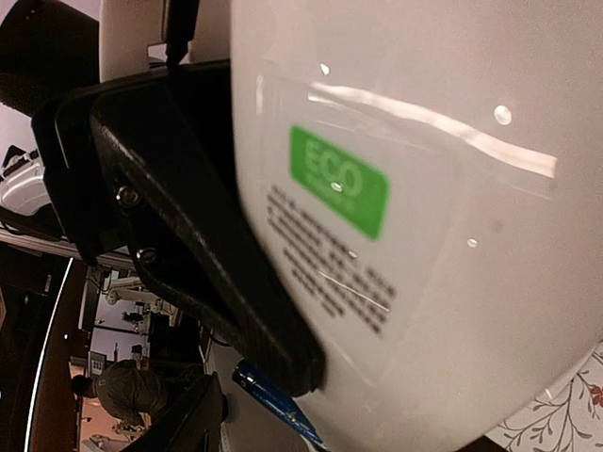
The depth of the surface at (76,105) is 3 in.
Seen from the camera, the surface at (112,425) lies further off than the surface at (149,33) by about 92 in.
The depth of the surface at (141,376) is 93 in.
